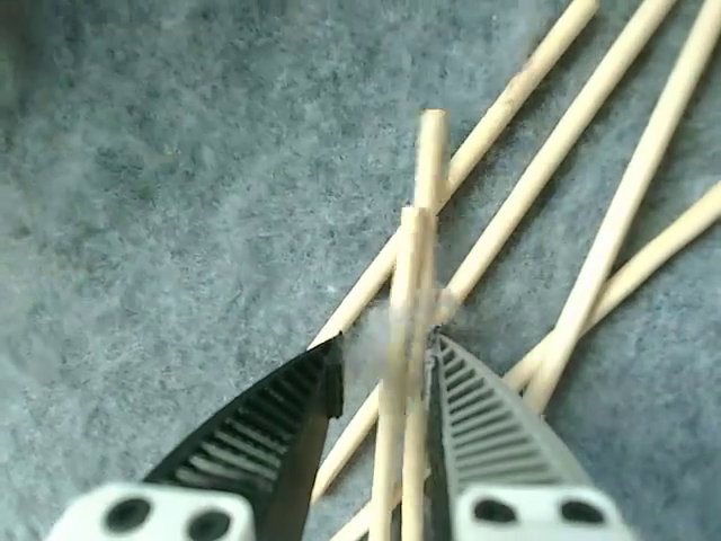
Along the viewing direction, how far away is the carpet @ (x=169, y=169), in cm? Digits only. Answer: 14.1
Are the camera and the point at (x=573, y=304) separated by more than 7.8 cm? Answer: yes
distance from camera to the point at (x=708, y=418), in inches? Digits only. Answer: 5.0
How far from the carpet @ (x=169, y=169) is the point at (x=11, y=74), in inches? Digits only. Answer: 2.2
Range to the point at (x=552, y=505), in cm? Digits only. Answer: 7.4
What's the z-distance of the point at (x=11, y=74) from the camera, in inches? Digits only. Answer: 5.7
